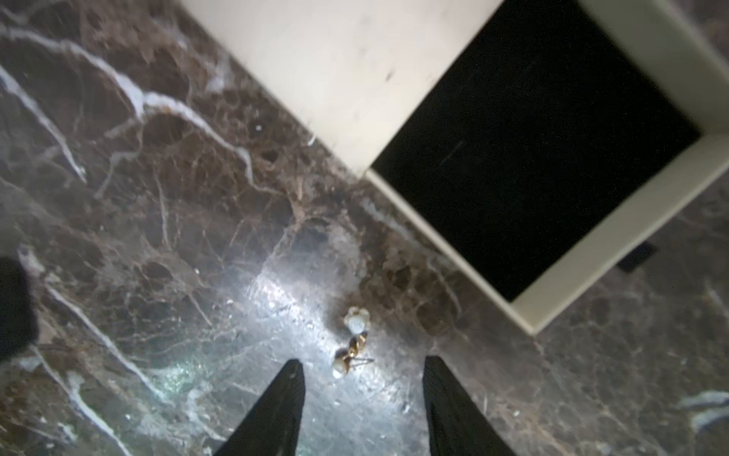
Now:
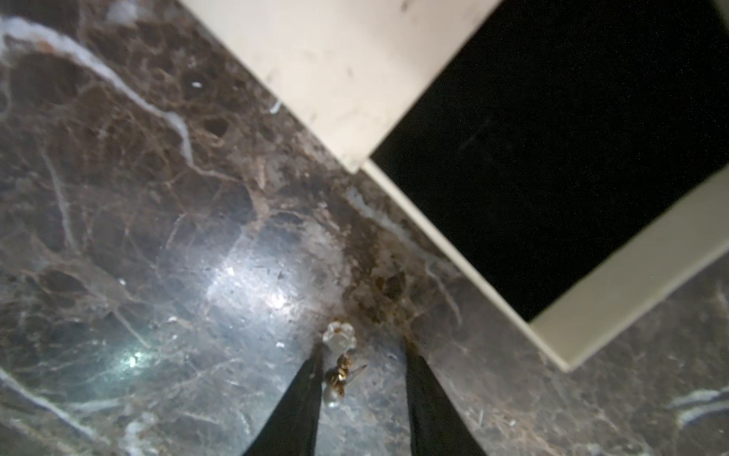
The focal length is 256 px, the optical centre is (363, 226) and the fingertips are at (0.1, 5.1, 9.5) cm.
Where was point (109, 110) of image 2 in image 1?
[200, 148]
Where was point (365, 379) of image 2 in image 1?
[379, 360]
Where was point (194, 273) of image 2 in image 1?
[248, 265]
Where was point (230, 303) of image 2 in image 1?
[273, 289]
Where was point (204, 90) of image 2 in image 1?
[263, 131]
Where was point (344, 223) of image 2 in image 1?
[361, 225]
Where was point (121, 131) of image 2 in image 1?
[206, 161]
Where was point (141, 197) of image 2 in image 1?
[215, 207]
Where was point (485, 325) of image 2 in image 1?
[482, 314]
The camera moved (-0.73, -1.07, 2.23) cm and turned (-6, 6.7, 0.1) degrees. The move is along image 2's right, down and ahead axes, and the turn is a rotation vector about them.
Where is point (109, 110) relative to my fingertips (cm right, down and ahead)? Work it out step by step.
Same point in image 1: (200, 148)
Lens distortion: small
Without the rotation = (200, 148) rotated by (6, -6.7, -0.1) degrees = (146, 109)
Shift in x = 146 - 109 = 37 px
Pixels from centre = 146 - 363 = -217 px
Depth = (focal length * move right - pixels from centre * move ahead) / shift = (256 * (-0.73) - (-217) * 2.23) / 37 = (-186.88 - (-483.91)) / 37 = 297.03 / 37 = 8.0 cm
Right of the camera ≈ -8.0 cm
Down from the camera ≈ -3.4 cm
From the fingertips = (right, down, depth) - fingertips = (-8.0, -3.4, 8.0) - (0.1, 5.1, 9.5) = (-8.1, -8.5, -1.5) cm
Between the fingers? no
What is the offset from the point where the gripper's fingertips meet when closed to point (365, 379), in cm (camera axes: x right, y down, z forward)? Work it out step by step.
Same point in image 1: (379, 360)
Lens distortion: small
Without the rotation = (379, 360) rotated by (6, -6.7, -0.1) degrees = (349, 327)
Shift in y = 327 - 379 = -52 px
Pixels from centre = 327 - 226 = 101 px
Depth = (focal length * move down - pixels from centre * move ahead) / shift = (256 * (-1.07) - 101 * 2.23) / (-52) = (-273.92 - 225.23) / (-52) = -499.15 / (-52) = 9.6 cm
Right of the camera ≈ 0.1 cm
Down from the camera ≈ 5.4 cm
From the fingertips = (right, down, depth) - fingertips = (0.1, 5.4, 9.6) - (0.1, 5.1, 9.5) = (0.0, 0.3, 0.1) cm
Between the fingers? yes
